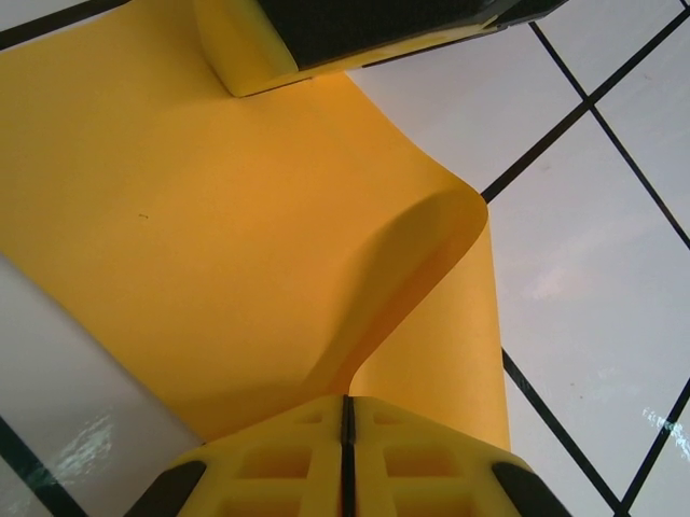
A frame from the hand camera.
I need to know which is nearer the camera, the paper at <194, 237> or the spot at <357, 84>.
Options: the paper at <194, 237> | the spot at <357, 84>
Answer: the paper at <194, 237>
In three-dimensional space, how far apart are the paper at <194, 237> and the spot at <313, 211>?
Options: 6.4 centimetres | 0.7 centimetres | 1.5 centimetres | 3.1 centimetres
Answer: 3.1 centimetres
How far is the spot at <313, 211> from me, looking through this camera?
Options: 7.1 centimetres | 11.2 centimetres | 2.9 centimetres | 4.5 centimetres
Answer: 11.2 centimetres
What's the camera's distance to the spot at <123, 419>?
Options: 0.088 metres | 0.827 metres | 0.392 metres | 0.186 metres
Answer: 0.088 metres
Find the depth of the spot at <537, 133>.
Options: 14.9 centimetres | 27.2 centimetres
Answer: 14.9 centimetres
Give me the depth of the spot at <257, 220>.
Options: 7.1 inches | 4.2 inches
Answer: 4.2 inches
